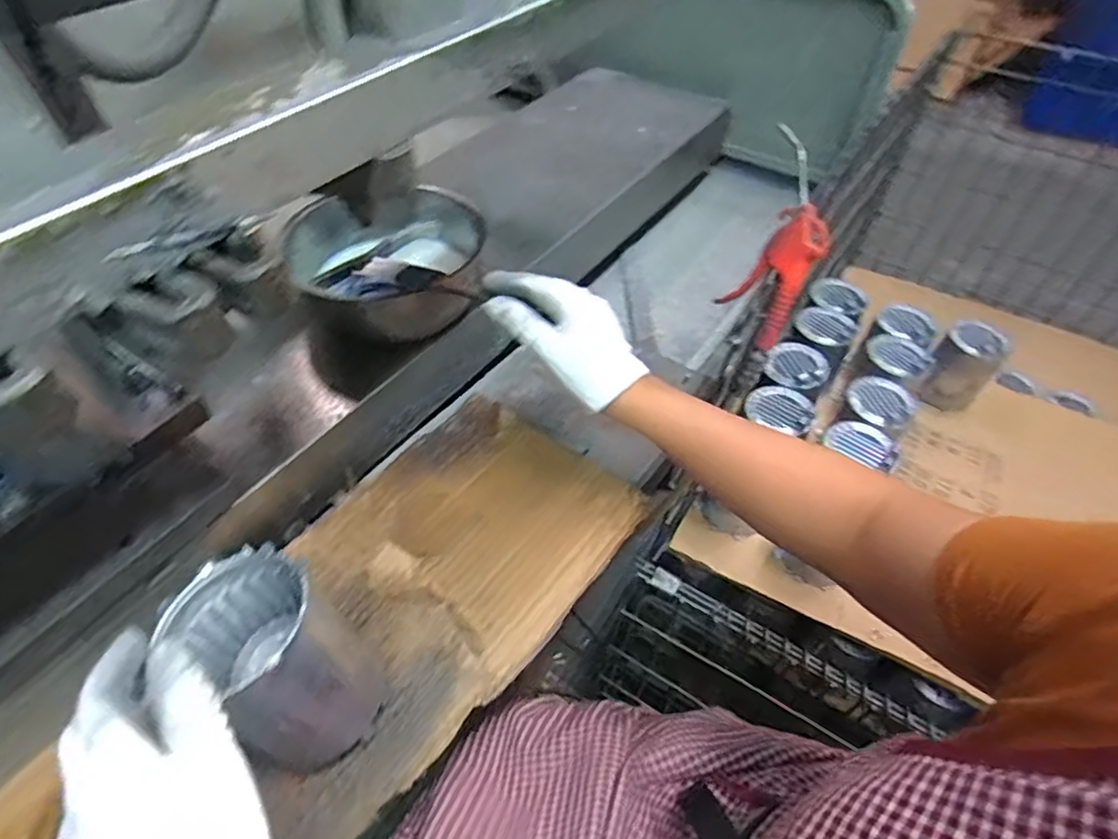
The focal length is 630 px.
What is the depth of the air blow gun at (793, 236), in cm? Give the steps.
Endpoints: (783, 122), (719, 304)
True size: about 18.2 cm
Size in the image = sqrt((783 - 719)^2 + (304 - 122)^2) = 193 px
Depth = focal length * true size / size in the image = 630 * 18.2 / 193 = 59.4 cm
